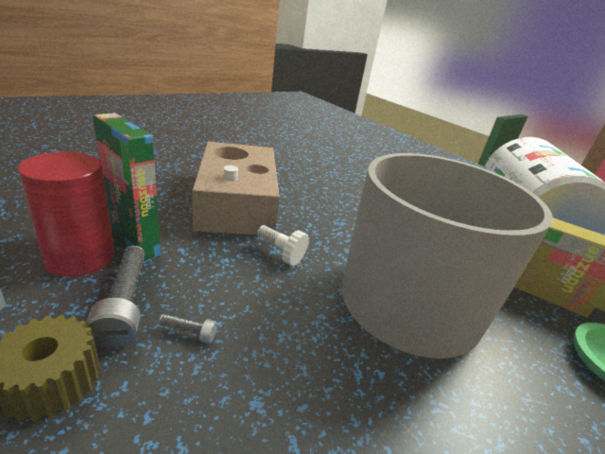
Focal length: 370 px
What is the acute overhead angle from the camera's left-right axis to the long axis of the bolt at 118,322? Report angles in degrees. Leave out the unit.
79
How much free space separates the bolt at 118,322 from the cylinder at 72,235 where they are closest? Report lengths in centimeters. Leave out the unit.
1.1
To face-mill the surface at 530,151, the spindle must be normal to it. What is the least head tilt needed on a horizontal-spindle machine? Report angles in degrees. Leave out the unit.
61
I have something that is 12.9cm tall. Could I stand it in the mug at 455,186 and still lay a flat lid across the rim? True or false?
false
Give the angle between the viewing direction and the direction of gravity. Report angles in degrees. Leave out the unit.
59
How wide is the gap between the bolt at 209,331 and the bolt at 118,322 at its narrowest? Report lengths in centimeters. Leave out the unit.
0.9
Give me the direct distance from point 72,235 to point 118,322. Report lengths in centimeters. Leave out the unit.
6.6
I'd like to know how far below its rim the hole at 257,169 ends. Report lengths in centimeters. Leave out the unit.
0.7
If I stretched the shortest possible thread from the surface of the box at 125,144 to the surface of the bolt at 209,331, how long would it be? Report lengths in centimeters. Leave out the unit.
5.7
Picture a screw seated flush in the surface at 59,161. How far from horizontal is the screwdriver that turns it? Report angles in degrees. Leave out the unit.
90
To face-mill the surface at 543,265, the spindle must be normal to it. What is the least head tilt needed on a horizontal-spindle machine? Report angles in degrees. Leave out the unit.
0
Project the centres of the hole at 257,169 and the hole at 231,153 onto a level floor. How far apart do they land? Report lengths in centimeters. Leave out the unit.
3.9
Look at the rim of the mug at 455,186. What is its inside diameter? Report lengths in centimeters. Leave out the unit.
8.9
